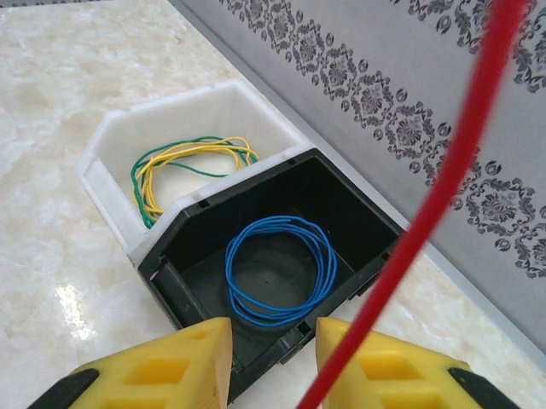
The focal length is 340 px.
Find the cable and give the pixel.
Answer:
(444, 196)

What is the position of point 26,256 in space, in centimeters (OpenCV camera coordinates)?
(-20.6, 4.1, 27.7)

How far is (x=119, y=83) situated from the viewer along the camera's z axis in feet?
1.42

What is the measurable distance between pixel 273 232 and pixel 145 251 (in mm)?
126

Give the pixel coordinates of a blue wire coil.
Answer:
[281, 267]

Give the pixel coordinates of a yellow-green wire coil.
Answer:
(184, 166)

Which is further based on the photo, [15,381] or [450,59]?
[450,59]

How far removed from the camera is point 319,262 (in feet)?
1.05

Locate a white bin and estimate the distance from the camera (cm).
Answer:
(107,162), 30.5 cm

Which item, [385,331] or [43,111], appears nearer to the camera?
[385,331]

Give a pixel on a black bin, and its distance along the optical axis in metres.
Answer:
(171, 256), 0.260 metres

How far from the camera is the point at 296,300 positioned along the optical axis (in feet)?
0.98

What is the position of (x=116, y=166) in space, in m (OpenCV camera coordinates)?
(-0.147, -0.039, 0.314)

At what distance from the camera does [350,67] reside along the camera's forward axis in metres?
0.41

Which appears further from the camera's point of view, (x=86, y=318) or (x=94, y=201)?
(x=94, y=201)

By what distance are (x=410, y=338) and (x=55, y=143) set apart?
0.41m

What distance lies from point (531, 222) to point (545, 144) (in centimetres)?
7.5

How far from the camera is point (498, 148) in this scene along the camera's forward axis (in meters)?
0.31

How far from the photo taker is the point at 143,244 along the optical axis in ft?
0.84

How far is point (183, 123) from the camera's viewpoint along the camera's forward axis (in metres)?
0.34

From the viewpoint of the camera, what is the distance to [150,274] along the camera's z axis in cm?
25.2

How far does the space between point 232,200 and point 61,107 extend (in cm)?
27.3
